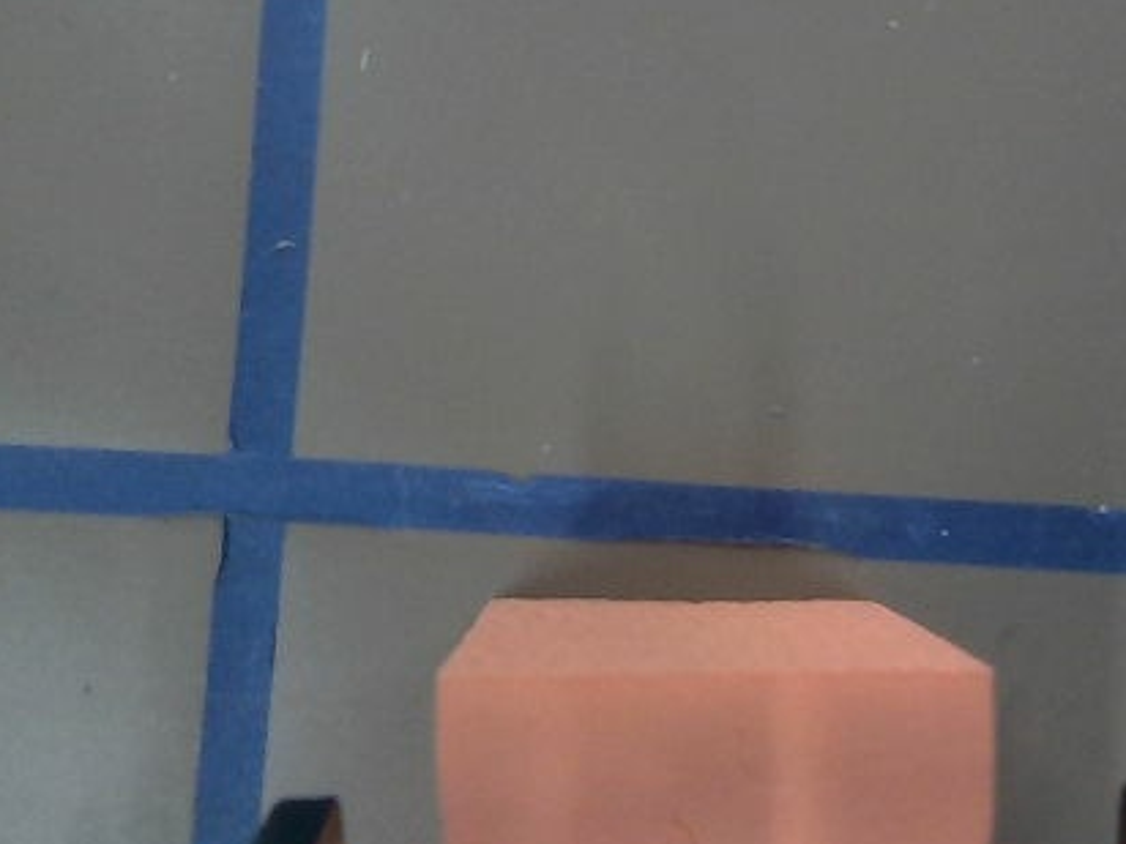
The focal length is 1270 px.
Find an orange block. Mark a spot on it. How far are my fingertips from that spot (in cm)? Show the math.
Where the fingertips would meet: pixel (723, 821), depth ≈ 16.0 cm
Orange block: pixel (717, 809), depth ≈ 13.3 cm
Ahead = object depth − fingertip depth = 13.3 − 16.0 = -2.7 cm
Right of the fingertips ≈ -0.3 cm
Down from the fingertips ≈ -1.1 cm
Total distance = √(ahead² + right² + down²) = √((-2.7)² + (-0.3)² + (-1.1)²) = 2.9 cm
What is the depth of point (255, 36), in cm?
19.7
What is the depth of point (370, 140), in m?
0.196
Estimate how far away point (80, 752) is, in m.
0.191
